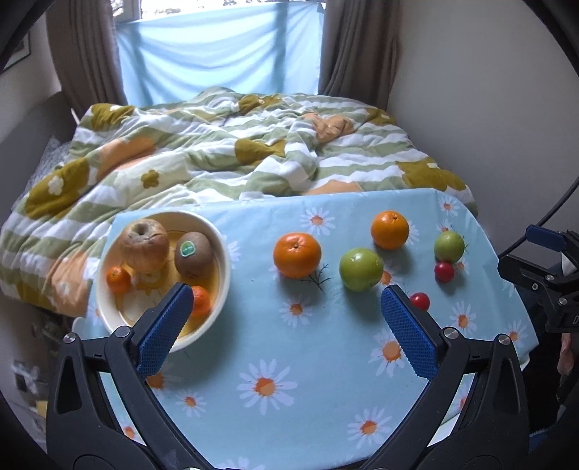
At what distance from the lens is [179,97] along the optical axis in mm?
1186

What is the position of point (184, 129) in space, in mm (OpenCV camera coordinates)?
(-413, -366, 773)

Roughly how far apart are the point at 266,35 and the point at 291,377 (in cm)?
153.8

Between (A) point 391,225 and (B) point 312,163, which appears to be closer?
(A) point 391,225

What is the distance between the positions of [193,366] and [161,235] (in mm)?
161

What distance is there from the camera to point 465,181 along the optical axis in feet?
2.366

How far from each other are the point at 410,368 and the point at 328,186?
20.11 inches

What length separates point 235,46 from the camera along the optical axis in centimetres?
102.6

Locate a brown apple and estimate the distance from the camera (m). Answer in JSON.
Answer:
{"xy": [143, 244], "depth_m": 0.219}

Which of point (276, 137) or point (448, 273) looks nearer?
point (448, 273)

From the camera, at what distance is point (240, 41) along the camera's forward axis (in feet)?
3.314

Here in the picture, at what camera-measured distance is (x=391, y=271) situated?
28.6 cm

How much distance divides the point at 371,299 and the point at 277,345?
13.0cm

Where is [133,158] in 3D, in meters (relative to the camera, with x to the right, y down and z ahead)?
(-0.576, -0.232, 0.663)

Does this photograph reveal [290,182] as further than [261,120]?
No

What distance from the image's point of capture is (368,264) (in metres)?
0.238

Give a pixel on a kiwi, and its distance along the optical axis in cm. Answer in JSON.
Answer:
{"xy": [193, 254], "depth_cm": 24.3}

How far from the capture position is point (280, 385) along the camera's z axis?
0.632 ft

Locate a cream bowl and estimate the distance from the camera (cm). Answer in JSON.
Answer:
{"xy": [220, 249], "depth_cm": 26.3}

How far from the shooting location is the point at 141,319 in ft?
0.235
